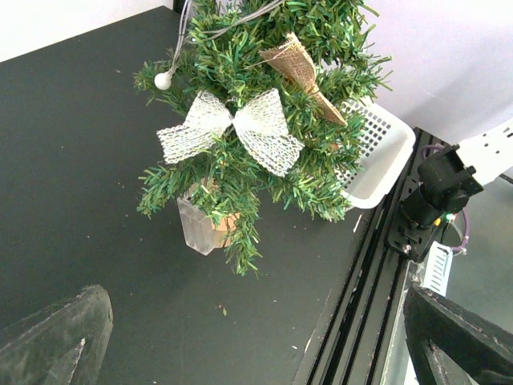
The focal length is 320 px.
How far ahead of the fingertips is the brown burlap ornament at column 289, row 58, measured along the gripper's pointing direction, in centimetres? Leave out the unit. 14.6
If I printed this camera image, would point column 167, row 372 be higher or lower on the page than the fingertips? lower
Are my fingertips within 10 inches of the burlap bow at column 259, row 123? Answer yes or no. yes
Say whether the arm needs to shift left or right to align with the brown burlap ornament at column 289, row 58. right
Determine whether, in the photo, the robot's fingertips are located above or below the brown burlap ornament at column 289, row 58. below
